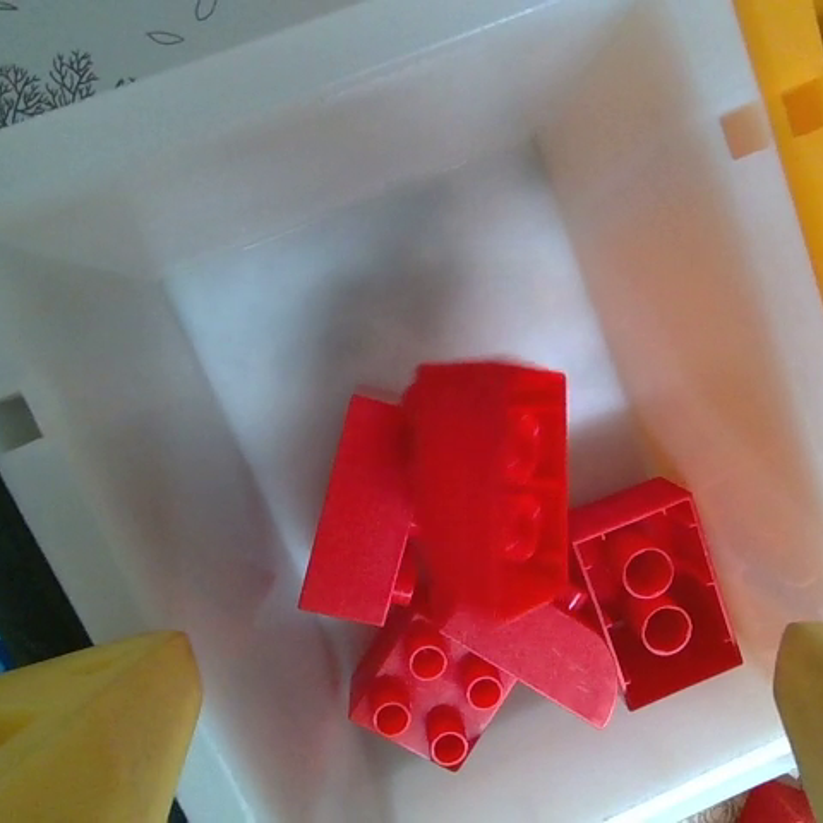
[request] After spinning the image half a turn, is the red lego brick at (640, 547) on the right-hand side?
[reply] no
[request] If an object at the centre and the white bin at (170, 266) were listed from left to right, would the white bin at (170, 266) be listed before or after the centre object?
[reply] before
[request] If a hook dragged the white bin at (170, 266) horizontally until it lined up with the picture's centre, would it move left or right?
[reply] right
